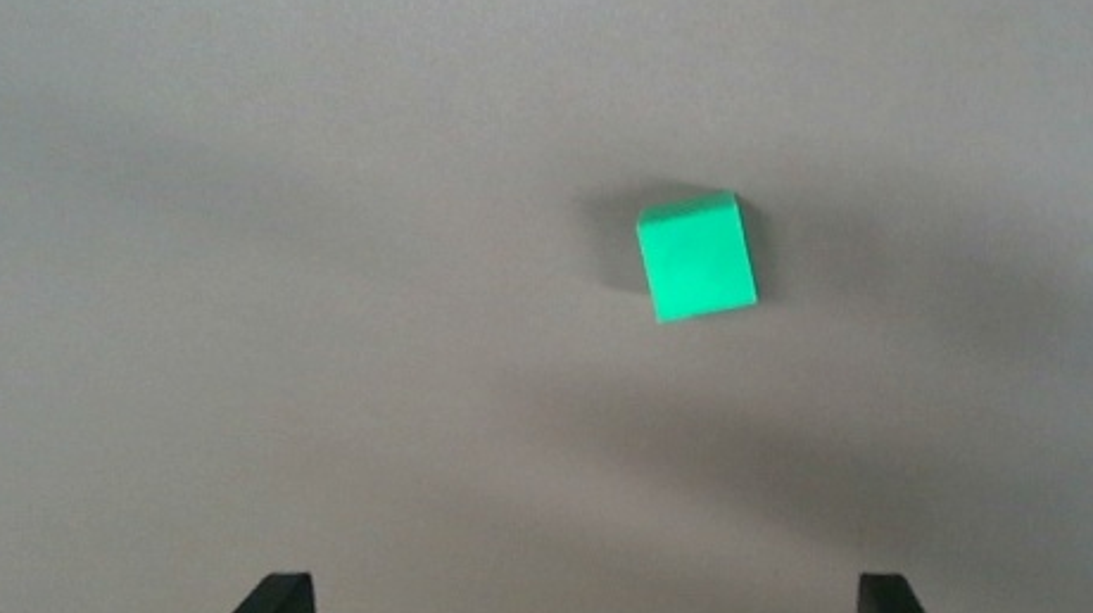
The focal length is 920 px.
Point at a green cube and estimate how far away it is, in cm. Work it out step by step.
Location: (695, 250)
Opposite edges: (644, 267), (744, 247)
Size in the image = √((744 − 644)² + (267 − 247)²) = 102 px
Actual size ≈ 3.3 cm
Depth = focal length × actual size / size in the image = 920 × 3.3 / 102 = 29.8 cm
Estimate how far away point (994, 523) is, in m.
0.358
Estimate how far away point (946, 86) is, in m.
0.319
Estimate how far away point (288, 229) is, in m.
0.348
